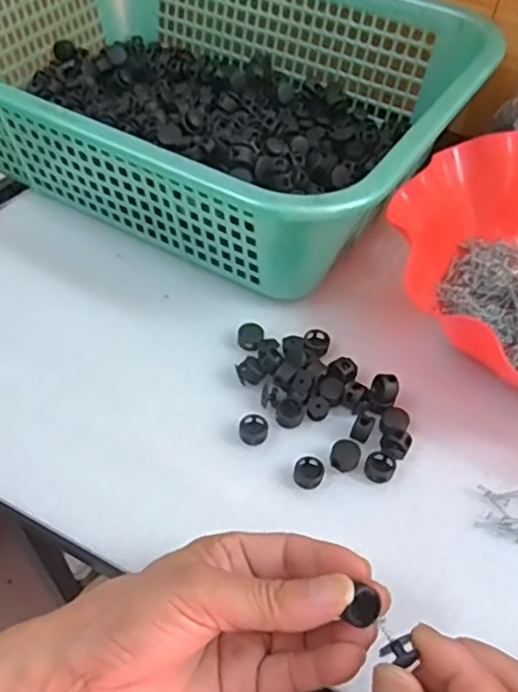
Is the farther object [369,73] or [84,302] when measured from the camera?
[369,73]

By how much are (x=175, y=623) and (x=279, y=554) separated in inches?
2.48

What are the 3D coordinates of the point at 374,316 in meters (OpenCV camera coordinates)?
(0.080, -0.018, 0.456)

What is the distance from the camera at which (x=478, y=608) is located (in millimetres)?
318

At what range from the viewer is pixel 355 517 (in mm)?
352

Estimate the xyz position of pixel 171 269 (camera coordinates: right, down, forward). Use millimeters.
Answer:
(-63, -51, 468)

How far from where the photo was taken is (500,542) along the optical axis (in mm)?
343

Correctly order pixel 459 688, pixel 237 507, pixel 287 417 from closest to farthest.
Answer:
1. pixel 459 688
2. pixel 237 507
3. pixel 287 417

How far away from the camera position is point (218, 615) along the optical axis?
0.235 meters

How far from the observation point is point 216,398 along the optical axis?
1.306 ft

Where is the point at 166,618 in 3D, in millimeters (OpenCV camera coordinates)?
(-36, 105, 232)

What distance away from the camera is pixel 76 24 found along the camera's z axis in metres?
0.637

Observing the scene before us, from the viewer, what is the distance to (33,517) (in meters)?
0.340

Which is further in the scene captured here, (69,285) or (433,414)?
(69,285)

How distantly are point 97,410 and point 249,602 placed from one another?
190 millimetres

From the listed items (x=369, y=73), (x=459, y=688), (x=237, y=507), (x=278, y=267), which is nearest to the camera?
(x=459, y=688)

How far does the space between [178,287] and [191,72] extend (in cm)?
26.3

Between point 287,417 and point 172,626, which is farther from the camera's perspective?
point 287,417

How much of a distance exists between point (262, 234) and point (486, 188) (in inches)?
7.29

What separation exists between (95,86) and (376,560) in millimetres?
460

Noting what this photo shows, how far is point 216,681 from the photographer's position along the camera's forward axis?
25.7 centimetres

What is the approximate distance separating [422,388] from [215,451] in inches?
5.55

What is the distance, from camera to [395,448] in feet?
1.223
